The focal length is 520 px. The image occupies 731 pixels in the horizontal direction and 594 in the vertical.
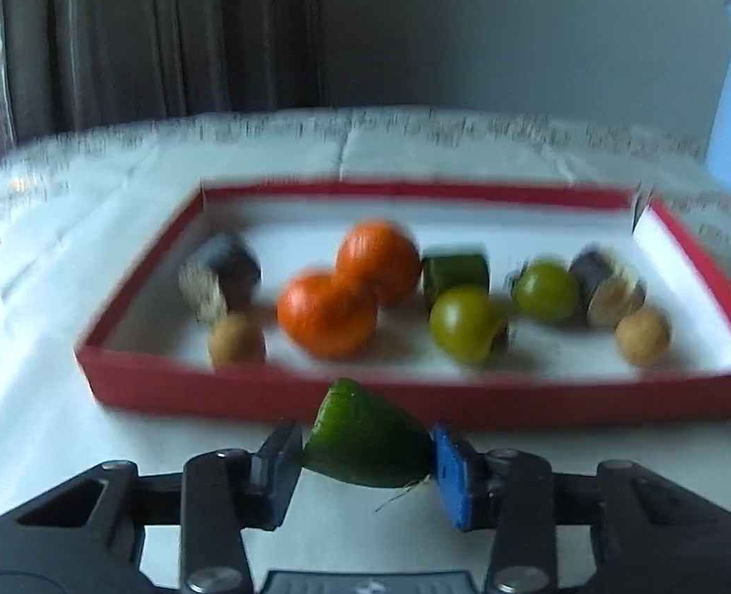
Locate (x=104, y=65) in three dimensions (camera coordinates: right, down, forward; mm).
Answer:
(-427, -379, 716)

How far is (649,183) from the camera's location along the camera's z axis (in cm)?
45.0

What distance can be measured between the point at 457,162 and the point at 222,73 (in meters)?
0.69

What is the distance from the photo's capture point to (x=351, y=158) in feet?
1.56

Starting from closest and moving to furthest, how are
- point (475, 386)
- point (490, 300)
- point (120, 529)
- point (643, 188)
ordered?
point (120, 529) < point (475, 386) < point (490, 300) < point (643, 188)

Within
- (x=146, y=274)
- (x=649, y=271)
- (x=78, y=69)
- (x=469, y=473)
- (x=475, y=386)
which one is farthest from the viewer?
(x=78, y=69)

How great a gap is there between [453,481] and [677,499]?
4.8cm

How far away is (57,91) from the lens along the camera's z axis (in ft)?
2.20

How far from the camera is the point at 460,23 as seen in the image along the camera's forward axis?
42.53 inches

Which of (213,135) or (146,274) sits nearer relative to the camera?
(146,274)

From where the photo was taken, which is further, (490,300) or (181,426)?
(490,300)

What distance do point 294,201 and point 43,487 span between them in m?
0.24

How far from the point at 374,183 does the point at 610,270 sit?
0.17m

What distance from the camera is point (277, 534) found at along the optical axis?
0.540 feet

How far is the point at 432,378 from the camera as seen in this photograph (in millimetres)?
185

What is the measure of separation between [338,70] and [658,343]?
1237mm

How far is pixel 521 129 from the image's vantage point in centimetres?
58.6

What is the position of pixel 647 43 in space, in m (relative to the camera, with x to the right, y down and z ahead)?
(0.609, -0.552, 0.913)

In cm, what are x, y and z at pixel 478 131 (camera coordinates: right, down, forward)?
(12.8, -18.9, 56.4)

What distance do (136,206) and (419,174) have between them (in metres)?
0.24

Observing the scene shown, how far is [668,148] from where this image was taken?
1.800 ft

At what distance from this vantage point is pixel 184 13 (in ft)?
2.74

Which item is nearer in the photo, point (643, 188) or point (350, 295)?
point (350, 295)
